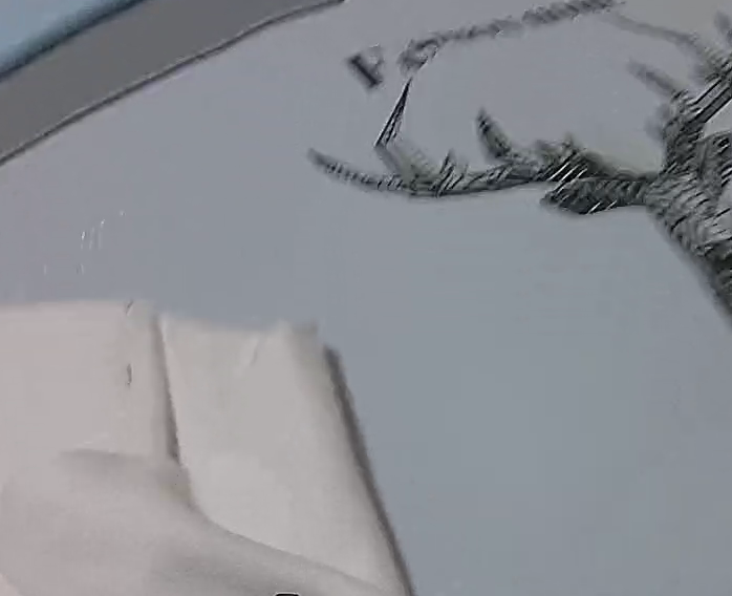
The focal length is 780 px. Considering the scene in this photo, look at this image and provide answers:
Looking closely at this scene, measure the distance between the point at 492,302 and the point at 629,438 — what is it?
0.057m

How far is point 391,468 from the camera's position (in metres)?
0.194

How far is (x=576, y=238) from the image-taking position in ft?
0.763

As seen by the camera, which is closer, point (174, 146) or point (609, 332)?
point (609, 332)

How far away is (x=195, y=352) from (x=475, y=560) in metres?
0.107

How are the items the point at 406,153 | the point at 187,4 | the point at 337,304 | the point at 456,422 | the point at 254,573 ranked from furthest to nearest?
the point at 187,4
the point at 406,153
the point at 337,304
the point at 456,422
the point at 254,573

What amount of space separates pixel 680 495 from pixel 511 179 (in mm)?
122

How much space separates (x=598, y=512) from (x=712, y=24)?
232 mm

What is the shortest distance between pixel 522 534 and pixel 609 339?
0.062 m

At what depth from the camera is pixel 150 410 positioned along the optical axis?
0.729 ft

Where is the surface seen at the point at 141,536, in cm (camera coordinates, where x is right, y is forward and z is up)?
(-5.2, 16.8, -5.2)

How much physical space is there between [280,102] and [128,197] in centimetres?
7.1

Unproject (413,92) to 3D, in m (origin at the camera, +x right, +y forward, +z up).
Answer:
(0.017, 0.297, 0.080)

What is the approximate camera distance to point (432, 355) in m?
0.214

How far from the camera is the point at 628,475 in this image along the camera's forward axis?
17.9 centimetres

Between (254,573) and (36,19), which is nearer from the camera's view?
(254,573)

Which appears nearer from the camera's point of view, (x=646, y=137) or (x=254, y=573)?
(x=254, y=573)

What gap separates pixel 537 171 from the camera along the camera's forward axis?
25.5 cm

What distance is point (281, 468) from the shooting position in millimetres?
198

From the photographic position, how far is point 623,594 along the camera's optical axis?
160 mm

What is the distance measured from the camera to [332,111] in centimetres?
29.9

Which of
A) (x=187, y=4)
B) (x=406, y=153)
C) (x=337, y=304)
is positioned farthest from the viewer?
(x=187, y=4)

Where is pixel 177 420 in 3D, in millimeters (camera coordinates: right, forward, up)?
(-54, 218, -33)
